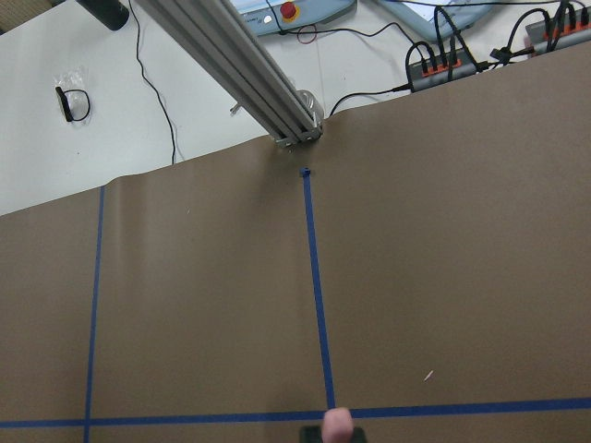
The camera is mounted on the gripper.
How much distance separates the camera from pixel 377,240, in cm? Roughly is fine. ~55cm
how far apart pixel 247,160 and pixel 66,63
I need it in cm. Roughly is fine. ~76cm
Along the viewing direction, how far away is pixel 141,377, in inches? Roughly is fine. ~25in
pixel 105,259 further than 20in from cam yes
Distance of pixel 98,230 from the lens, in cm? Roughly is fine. ~76cm
